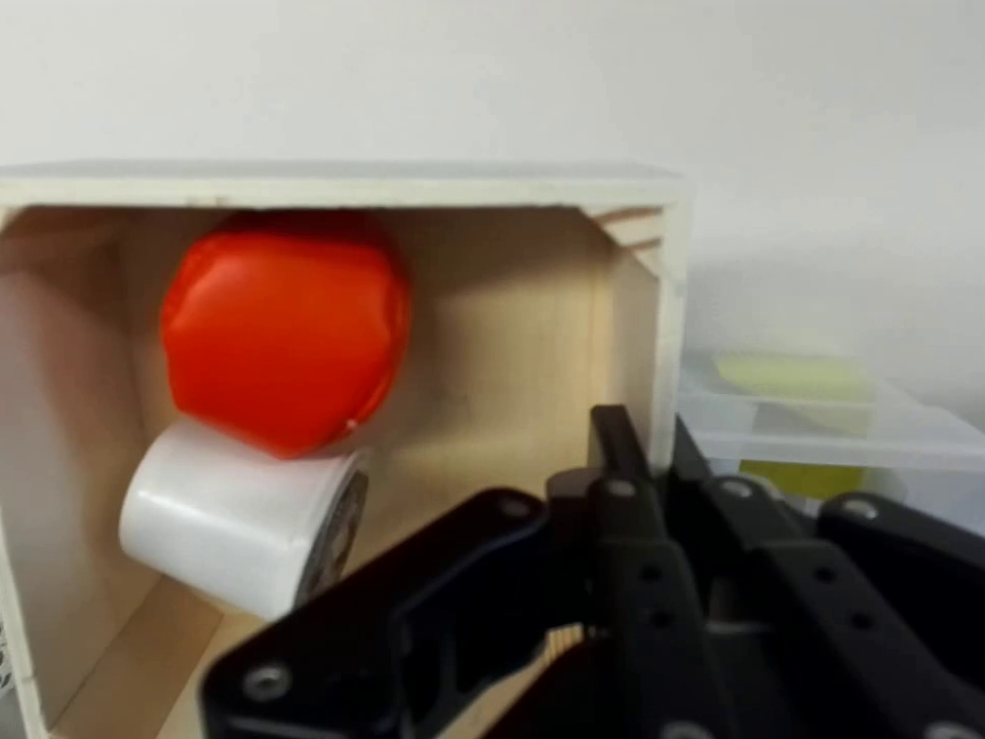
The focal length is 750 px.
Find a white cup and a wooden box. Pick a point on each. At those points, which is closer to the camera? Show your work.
White cup: pixel (240, 516), depth ≈ 15.4 cm
Wooden box: pixel (542, 247), depth ≈ 17.8 cm
Compare the depths: 15.4 < 17.8
Closer to the camera: white cup
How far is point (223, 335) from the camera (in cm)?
13.9
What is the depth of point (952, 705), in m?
0.073
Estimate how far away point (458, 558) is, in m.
0.106
